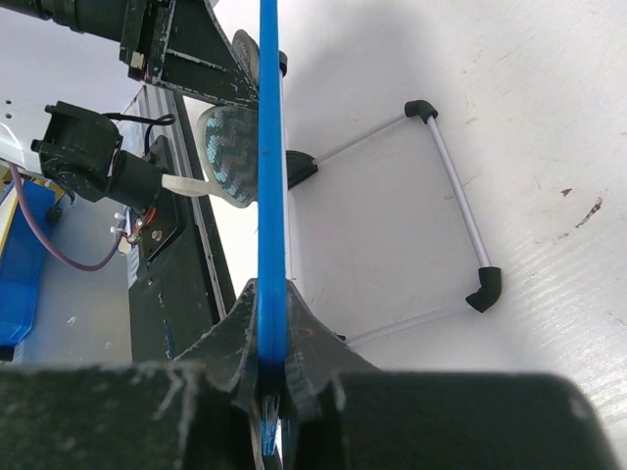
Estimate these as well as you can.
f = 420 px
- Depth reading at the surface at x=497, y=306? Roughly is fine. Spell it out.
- twenty-three centimetres
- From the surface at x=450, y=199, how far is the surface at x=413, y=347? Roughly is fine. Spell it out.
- nine centimetres
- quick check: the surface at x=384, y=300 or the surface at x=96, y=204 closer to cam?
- the surface at x=384, y=300
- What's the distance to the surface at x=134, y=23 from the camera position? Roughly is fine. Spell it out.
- twenty-six centimetres
